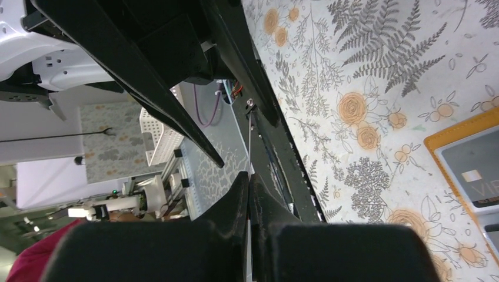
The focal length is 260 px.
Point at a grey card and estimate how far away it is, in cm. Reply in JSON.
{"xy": [470, 155], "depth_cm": 20.8}
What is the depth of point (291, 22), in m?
0.383
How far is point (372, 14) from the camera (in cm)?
27.8
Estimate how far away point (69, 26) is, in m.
0.112
